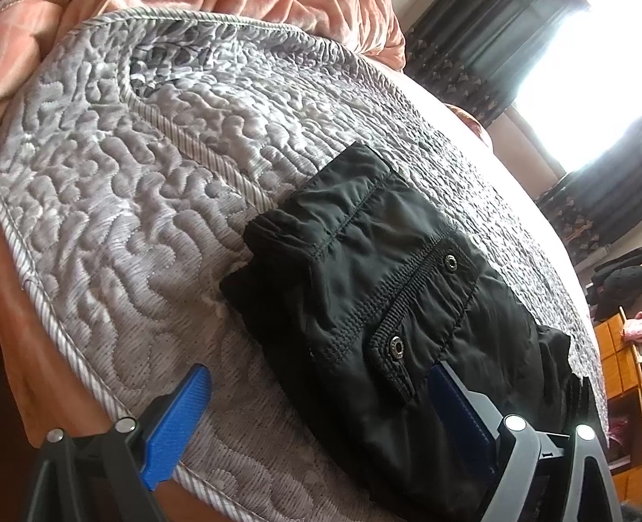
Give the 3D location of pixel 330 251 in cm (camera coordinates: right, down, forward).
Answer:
(0.5, -0.5, 14.3)

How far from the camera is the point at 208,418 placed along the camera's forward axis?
0.111 metres

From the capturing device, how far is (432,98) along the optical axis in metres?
1.132

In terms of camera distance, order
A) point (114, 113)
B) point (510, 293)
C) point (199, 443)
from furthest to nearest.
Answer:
point (510, 293), point (114, 113), point (199, 443)

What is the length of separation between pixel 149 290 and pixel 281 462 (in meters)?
0.110

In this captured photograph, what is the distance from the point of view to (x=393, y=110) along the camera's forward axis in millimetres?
474

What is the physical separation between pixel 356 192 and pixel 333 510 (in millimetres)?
188

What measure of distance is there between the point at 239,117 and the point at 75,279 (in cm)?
18.3

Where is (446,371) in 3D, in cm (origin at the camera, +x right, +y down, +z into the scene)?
(4.9, 4.2, 9.8)

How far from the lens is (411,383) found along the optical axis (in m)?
0.135

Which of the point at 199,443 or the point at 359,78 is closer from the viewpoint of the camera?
the point at 199,443

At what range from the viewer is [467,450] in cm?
6.8

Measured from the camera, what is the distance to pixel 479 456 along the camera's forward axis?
0.061 m

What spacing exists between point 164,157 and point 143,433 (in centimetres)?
18.7

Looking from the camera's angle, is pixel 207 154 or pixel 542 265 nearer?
pixel 207 154

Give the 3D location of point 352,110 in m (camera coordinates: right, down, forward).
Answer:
(0.045, -0.216, 0.366)

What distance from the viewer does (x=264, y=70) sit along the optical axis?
1.036 ft

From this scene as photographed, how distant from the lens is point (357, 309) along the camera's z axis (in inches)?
5.62

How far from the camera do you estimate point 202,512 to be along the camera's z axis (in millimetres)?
83

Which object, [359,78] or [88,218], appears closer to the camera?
[88,218]

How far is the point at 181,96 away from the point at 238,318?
0.692 feet

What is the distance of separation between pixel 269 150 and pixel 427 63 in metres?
3.169

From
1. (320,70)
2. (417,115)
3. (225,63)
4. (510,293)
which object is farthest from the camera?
(417,115)
